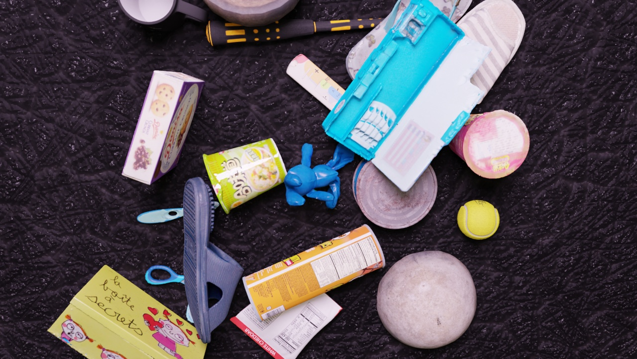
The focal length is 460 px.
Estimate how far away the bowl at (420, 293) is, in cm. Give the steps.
Opposite edges: (376, 299), (476, 299)
Physical size across the view ≈ 17.0 cm
Size in the image = 476 − 376 = 100 px
Distance = focal length × physical size ÷ size in the image = 460 × 17.0 ÷ 100 = 78.2 cm
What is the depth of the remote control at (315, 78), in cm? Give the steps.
Opposite edges: (291, 61), (338, 100)
Physical size across the view ≈ 9.6 cm
Size in the image = √((338 − 291)² + (100 − 61)²) = 61 px
Distance = focal length × physical size ÷ size in the image = 460 × 9.6 ÷ 61 = 72.4 cm
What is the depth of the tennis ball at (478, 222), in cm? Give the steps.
Opposite edges: (457, 219), (499, 219)
Physical size across the view ≈ 7.0 cm
Size in the image = 499 − 457 = 42 px
Distance = focal length × physical size ÷ size in the image = 460 × 7.0 ÷ 42 = 76.7 cm
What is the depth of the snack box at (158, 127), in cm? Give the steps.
Opposite edges: (181, 73), (144, 183)
Physical size across the view ≈ 16.5 cm
Size in the image = √((181 − 144)² + (183 − 73)²) = 116 px
Distance = focal length × physical size ÷ size in the image = 460 × 16.5 ÷ 116 = 65.4 cm
